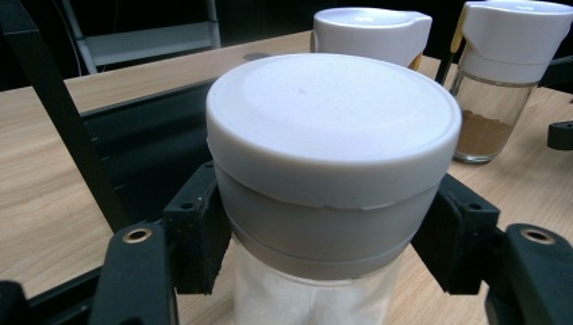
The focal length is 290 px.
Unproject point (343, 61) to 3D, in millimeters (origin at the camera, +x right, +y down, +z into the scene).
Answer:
(13, -24, 68)

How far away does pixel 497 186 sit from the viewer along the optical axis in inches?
9.89

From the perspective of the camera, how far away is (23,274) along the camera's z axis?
179 mm

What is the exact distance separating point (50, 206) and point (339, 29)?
0.801 feet

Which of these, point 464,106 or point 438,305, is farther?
point 464,106

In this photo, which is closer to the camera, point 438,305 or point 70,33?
point 438,305

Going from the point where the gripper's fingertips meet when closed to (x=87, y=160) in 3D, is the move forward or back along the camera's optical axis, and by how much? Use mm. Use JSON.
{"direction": "forward", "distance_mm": 25}

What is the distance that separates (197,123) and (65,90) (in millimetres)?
186

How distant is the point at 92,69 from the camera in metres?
1.53

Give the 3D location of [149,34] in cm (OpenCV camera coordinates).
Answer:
(-78.2, -73.0, 165.9)

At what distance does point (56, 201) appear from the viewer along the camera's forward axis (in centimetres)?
22.8

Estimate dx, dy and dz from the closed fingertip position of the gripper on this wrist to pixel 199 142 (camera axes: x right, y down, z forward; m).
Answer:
(-0.091, -0.026, 0.162)

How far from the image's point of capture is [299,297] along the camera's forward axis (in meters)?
0.07

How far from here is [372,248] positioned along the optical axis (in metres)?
0.05

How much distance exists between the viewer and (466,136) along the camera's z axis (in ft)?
0.85

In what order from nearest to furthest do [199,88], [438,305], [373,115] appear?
[373,115], [438,305], [199,88]

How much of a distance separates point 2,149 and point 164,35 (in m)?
1.67

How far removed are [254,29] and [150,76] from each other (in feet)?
6.08

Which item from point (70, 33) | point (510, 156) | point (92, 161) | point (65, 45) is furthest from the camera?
point (65, 45)

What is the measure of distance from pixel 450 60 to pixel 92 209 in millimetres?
408

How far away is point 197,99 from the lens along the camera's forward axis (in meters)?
0.35

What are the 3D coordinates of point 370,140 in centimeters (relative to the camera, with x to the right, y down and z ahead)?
(1.3, -0.3, 4.5)

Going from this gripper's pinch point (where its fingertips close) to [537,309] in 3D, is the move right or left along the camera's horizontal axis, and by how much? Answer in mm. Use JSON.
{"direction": "right", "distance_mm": 30}

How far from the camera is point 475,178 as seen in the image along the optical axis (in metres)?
0.26

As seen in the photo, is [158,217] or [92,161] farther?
[158,217]

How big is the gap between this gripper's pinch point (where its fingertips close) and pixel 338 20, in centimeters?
10.2

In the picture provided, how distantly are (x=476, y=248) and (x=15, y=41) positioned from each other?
0.15m
